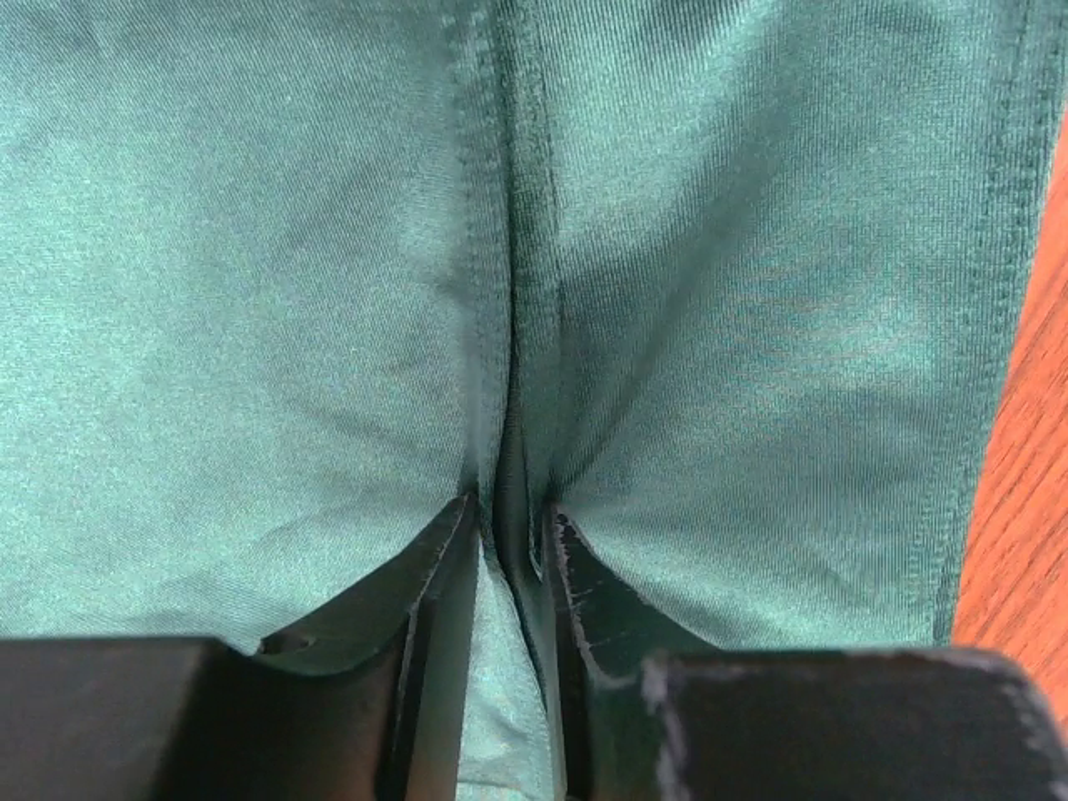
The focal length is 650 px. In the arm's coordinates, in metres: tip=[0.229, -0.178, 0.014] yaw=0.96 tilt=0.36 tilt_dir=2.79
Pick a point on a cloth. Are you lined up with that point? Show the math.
Cloth: pixel (664, 267)
Spot straight below the gripper: (508, 513)
Gap right in the image ≈ 0.030 m
Gap up in the image ≈ 0.056 m
Image right, in the arm's axes = (cos(yaw), sin(yaw)) = (cos(0.96), sin(0.96)) = (0.574, 0.819)
Image up, in the arm's axes = (-sin(yaw), cos(yaw)) = (-0.819, 0.574)
Move = gap right × image right + gap up × image up = 0.030 × (0.574, 0.819) + 0.056 × (-0.819, 0.574) = (-0.029, 0.057) m
Goal = tip + move = (0.229, -0.178) + (-0.029, 0.057) = (0.200, -0.121) m
Distance to move = √((-0.029)² + 0.057²) = 0.064 m
Lined up (within 0.02 m)? 0.064 ≥ 0.02, so no
